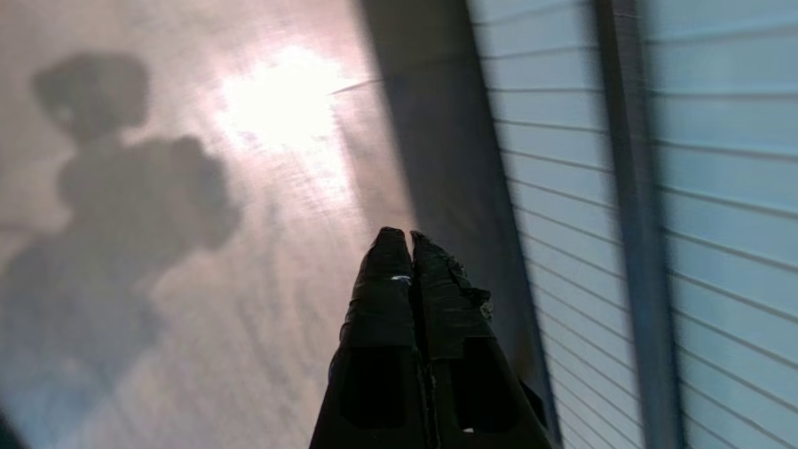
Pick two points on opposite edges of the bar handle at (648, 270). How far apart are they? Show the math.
Physical size ≈ 2.1 cm
Edges: (624, 273), (669, 268)
Size in the image = √((669 − 624)² + (273 − 268)²) = 45 px
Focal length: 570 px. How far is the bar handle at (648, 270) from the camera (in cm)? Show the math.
Depth = focal length × physical size / size in the image = 570 × 2.1 / 45 = 26.6 cm
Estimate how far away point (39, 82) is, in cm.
42.3
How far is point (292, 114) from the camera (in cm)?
47.2
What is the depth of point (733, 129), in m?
0.207
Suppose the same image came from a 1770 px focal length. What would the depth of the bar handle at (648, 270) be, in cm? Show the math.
Depth = focal length × physical size / size in the image = 1770 × 2.1 / 45 = 82.6 cm
